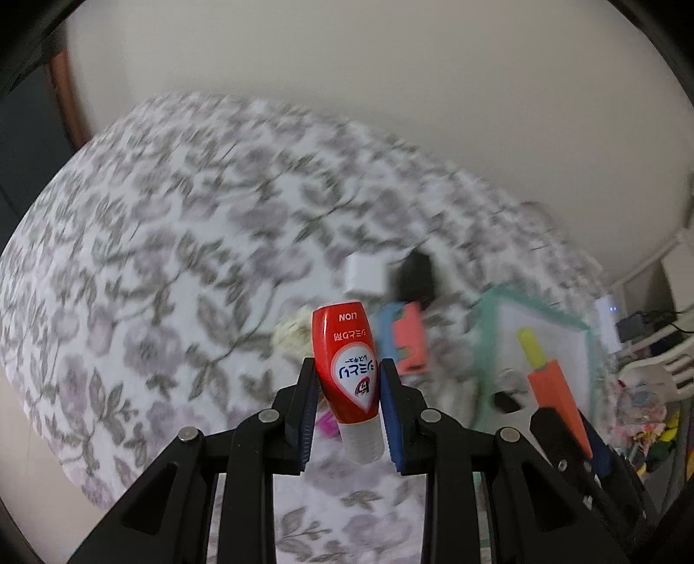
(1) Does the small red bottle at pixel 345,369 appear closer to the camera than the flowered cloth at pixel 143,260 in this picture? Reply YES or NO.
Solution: YES.
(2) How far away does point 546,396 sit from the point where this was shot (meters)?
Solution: 0.109 meters.
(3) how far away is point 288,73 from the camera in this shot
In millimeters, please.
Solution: 364 millimeters.
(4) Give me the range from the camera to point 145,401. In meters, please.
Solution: 0.181 meters.
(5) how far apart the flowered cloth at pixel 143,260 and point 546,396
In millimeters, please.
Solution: 374 millimeters.
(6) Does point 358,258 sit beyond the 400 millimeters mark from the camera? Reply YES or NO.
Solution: NO.
